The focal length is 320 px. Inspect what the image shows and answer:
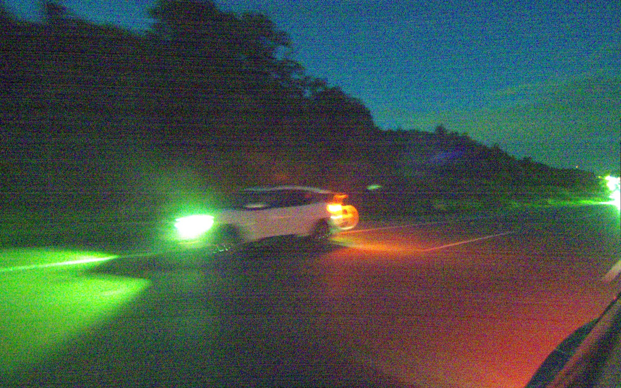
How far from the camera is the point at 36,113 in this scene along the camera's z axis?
16.4m

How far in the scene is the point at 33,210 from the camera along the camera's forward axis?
9.92m

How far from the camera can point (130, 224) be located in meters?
11.3

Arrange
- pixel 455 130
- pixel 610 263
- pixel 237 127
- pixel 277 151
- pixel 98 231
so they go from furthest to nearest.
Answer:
pixel 455 130, pixel 277 151, pixel 237 127, pixel 98 231, pixel 610 263

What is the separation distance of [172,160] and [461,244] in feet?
48.1

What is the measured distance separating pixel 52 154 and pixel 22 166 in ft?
5.19

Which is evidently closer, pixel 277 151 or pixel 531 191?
pixel 277 151

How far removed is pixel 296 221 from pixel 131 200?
8.98 metres

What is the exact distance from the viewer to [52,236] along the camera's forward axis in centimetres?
947

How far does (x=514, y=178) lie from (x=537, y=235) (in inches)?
1979

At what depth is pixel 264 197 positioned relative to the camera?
7.78 m

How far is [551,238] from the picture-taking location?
34.2 ft

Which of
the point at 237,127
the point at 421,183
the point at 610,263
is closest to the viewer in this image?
the point at 610,263

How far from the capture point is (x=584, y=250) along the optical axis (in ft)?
27.2

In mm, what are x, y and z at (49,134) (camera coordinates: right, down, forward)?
(-12545, -2604, 15697)

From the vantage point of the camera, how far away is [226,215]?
22.8 feet

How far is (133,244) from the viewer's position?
8.98m

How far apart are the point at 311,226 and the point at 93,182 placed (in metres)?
10.3

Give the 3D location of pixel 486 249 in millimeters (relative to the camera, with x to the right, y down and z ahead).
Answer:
(4711, 1474, 8382)

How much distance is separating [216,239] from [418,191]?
79.7 feet

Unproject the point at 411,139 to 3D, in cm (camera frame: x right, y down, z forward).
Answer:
(1801, -837, 5479)

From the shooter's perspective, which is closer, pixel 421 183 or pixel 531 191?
pixel 421 183

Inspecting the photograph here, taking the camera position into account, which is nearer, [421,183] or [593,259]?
[593,259]
